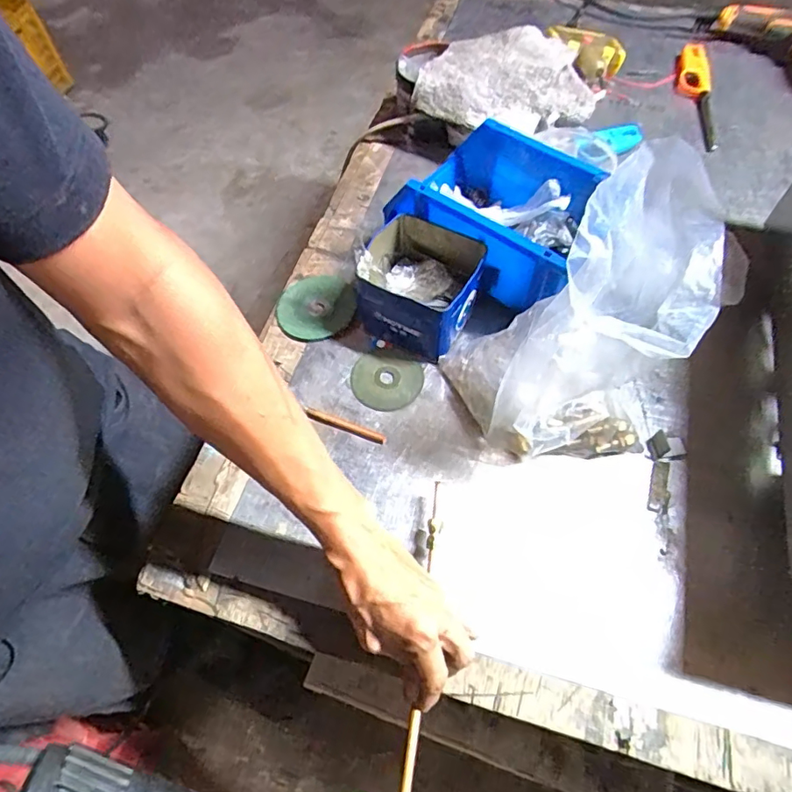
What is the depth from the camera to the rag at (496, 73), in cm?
74.2
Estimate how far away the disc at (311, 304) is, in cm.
64.9
